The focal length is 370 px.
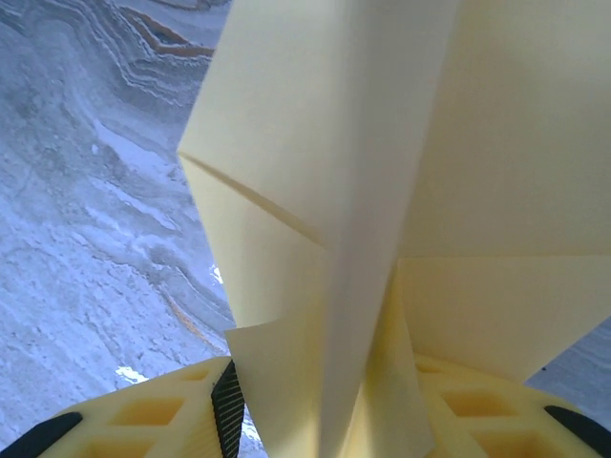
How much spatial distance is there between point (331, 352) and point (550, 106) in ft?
0.24

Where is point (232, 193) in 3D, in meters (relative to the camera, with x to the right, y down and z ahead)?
(-0.020, -0.010, 0.098)

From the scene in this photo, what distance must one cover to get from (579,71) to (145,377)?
14.5 cm

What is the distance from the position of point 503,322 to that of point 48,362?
6.10 inches

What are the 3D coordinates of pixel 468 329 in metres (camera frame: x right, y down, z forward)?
(0.038, 0.024, 0.088)

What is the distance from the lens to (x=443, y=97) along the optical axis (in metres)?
0.08

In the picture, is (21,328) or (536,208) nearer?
(536,208)

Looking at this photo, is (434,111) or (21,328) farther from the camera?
(21,328)

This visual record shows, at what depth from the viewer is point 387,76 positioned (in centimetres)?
8.1

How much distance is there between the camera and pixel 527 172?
0.08m

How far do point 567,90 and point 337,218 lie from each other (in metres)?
0.05

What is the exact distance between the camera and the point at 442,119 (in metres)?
0.08

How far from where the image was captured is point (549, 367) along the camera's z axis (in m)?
0.09

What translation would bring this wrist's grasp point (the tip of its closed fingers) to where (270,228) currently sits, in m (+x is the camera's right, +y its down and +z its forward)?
(-0.010, -0.036, 0.004)

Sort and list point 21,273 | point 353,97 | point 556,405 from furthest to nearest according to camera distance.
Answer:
1. point 21,273
2. point 353,97
3. point 556,405

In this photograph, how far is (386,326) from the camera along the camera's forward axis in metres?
0.09

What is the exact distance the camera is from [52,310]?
132 millimetres

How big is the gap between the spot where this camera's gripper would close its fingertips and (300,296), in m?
0.02

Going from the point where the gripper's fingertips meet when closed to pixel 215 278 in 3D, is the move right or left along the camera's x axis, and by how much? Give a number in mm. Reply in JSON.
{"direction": "left", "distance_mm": 28}

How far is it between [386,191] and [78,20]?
0.10 meters

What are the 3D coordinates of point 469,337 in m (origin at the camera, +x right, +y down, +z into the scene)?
(0.039, 0.026, 0.088)

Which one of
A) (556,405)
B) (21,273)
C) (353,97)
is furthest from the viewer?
(21,273)

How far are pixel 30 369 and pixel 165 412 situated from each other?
0.11 meters

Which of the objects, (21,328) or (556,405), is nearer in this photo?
(556,405)

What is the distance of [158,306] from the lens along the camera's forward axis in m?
0.12

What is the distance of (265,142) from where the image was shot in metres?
0.09

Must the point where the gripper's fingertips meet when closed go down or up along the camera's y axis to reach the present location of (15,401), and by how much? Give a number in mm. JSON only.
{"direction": "down", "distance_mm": 34}
